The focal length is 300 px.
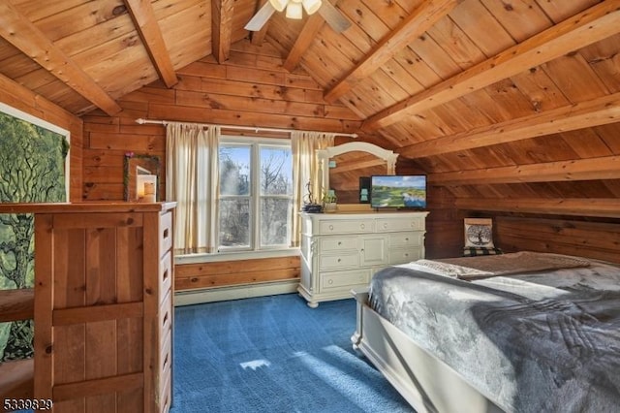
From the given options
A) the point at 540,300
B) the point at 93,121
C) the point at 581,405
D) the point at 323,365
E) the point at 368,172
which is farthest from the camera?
the point at 368,172

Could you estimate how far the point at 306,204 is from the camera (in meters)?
3.81

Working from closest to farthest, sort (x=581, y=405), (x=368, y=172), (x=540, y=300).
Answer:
(x=581, y=405)
(x=540, y=300)
(x=368, y=172)

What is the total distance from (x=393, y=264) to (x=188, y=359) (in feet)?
8.14

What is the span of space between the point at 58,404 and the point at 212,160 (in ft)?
8.91

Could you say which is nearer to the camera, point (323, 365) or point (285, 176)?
point (323, 365)

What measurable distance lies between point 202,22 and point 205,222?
2054 millimetres

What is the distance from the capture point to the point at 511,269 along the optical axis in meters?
2.24

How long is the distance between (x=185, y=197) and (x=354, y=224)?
1.97m

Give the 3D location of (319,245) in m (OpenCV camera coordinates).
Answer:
(0.10, 0.44, 3.45)

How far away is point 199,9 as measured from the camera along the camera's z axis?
8.34ft

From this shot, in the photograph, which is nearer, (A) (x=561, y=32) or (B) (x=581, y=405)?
(B) (x=581, y=405)

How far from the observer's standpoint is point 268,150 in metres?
3.92

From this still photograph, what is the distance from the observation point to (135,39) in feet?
7.85

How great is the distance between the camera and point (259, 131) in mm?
3811

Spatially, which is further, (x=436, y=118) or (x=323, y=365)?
(x=436, y=118)

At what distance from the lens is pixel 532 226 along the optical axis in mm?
3908

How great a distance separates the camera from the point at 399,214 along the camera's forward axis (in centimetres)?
379

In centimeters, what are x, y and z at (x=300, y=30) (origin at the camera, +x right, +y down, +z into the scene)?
(-10, -186, 323)

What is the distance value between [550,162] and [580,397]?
2.55 m

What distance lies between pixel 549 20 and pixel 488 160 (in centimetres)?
173

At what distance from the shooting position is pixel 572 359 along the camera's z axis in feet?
3.69

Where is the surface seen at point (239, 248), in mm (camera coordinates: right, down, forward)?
(-882, 529, 3828)
